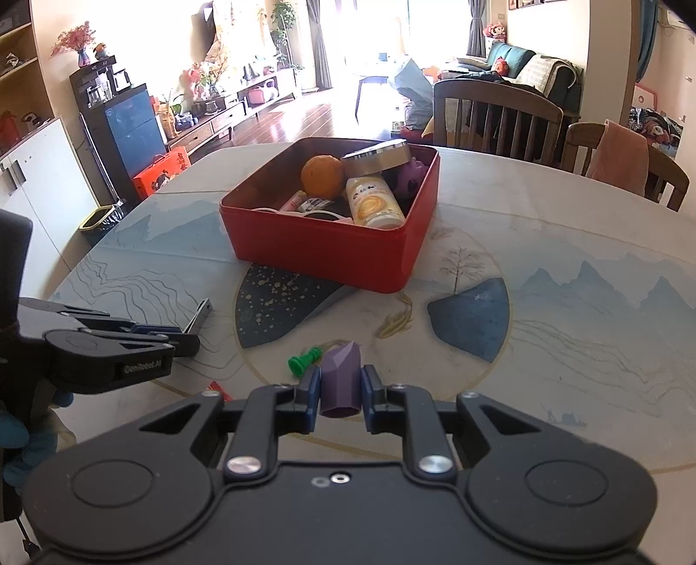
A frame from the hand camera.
farther from camera: pixel x=264, y=374 or pixel x=122, y=85? Answer: pixel x=122, y=85
closest to cam between pixel x=439, y=341 and pixel x=114, y=271? Answer: pixel x=439, y=341
Find the distance between pixel x=122, y=85 and pixel x=264, y=374. Answer: 2524 mm
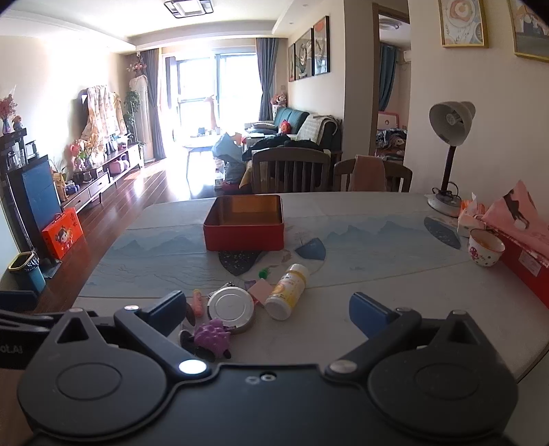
farther from camera: pixel x=199, y=218 or pixel x=332, y=159? Answer: pixel x=332, y=159
closest to cam between pixel x=427, y=237 and pixel x=109, y=63? Answer: pixel x=427, y=237
Find the distance between pixel x=468, y=235 and pixel x=332, y=159. Answer: 1752 mm
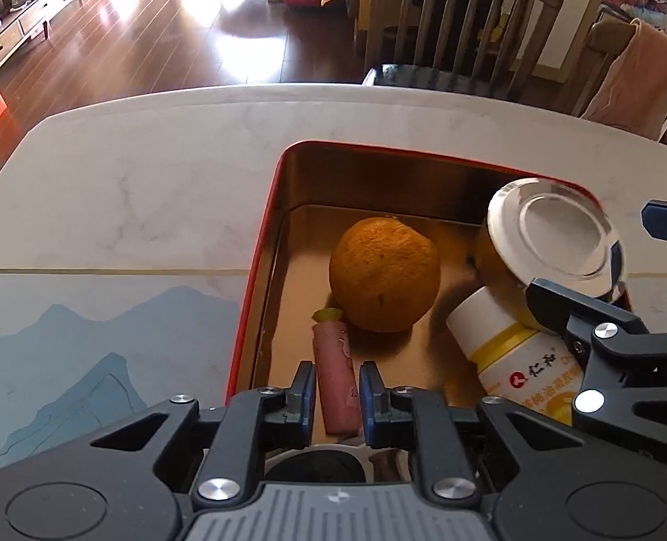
farther from camera: pixel x=518, y=241 or pixel x=183, y=53? Answer: pixel x=183, y=53
closest to cam between pixel x=609, y=407 and pixel x=576, y=387? Answer: pixel x=609, y=407
Find the distance between pixel x=183, y=53 and pixel x=200, y=115. Answer: 1812 mm
